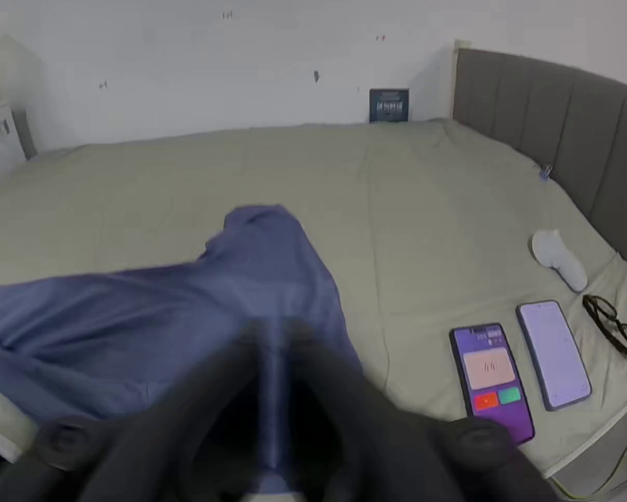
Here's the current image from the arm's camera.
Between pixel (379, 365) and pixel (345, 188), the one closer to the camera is pixel (379, 365).
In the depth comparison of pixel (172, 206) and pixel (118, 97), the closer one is pixel (172, 206).
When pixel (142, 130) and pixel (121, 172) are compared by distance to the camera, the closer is pixel (121, 172).
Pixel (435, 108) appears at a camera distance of 1.130 m.
